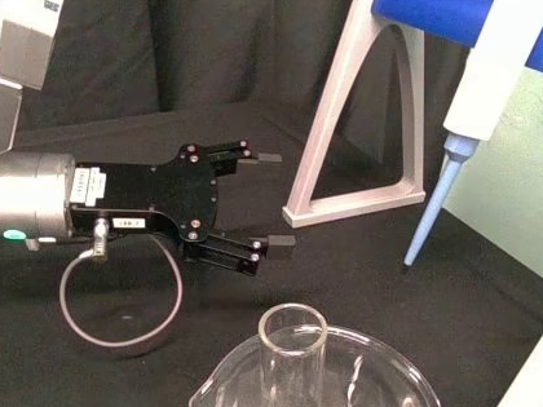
* **farther object (the spot at (92, 7) | the spot at (133, 355)):** The spot at (92, 7)
* **farther object (the spot at (213, 397) | the spot at (485, 69)):** The spot at (485, 69)
* **farther object (the spot at (366, 291) | the spot at (166, 229)):** The spot at (366, 291)
* **the spot at (78, 195) camera range:** 0.33 m
